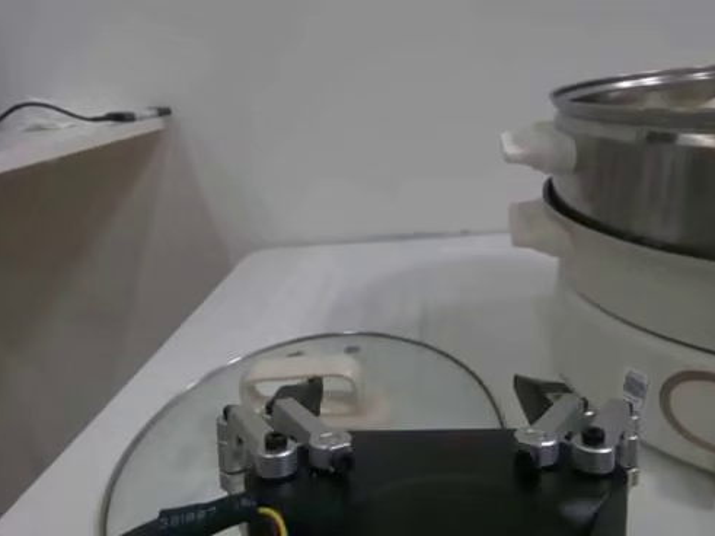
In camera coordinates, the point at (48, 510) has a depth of 343 mm.
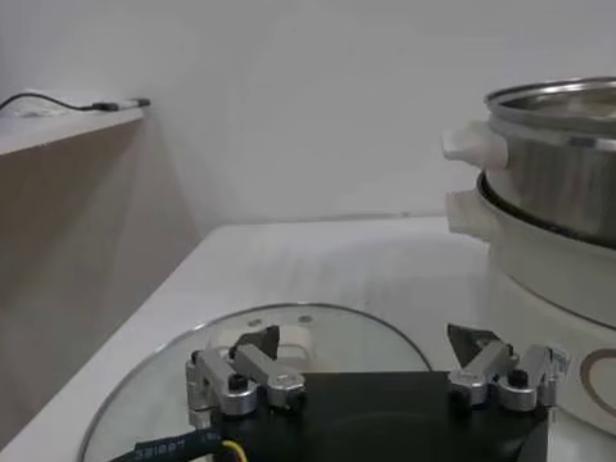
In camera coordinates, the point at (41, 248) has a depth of 845 mm.
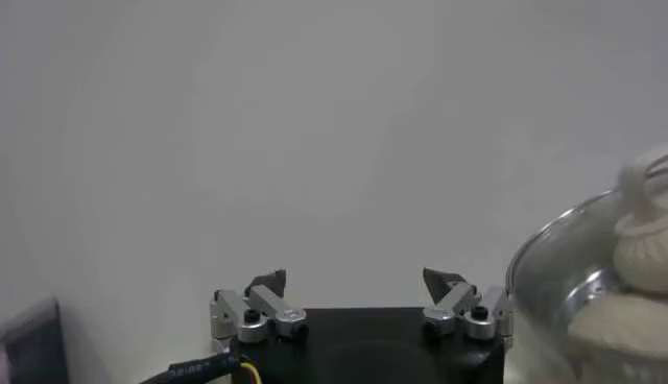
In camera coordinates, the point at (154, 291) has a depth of 676 mm.
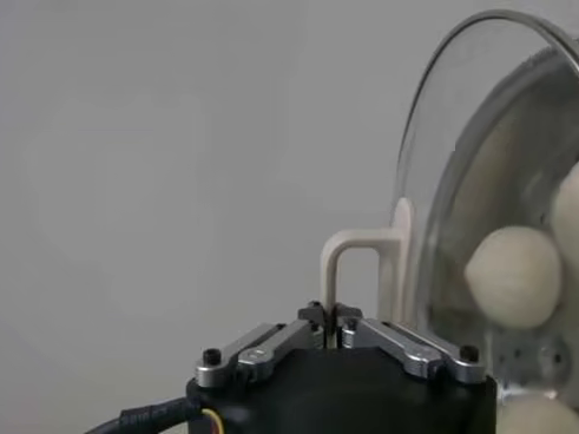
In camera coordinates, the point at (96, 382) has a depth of 625 mm.
